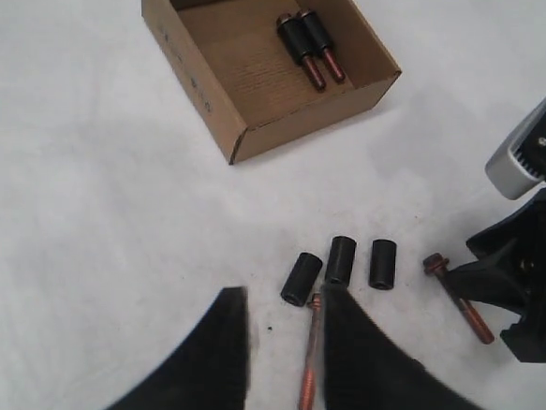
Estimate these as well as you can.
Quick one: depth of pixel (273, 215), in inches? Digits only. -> 13.3
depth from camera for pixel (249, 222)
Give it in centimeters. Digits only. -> 33.0
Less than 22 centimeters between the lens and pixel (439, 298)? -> No
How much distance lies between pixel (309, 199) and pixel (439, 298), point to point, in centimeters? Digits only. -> 12.1
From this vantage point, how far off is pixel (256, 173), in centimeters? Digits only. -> 34.6
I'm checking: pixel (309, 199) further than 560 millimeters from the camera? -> No
